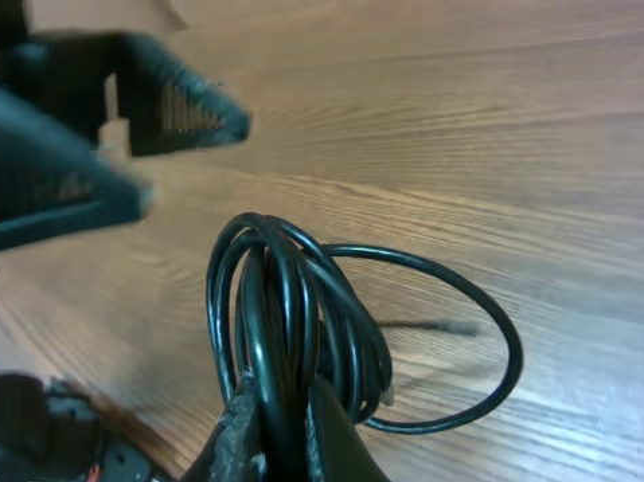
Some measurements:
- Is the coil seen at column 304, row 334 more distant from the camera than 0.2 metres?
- nope
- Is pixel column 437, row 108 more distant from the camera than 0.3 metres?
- yep
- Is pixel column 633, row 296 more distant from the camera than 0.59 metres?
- nope
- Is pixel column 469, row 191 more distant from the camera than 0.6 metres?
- nope
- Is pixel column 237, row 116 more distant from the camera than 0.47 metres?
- nope
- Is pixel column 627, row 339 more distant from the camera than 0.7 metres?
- nope
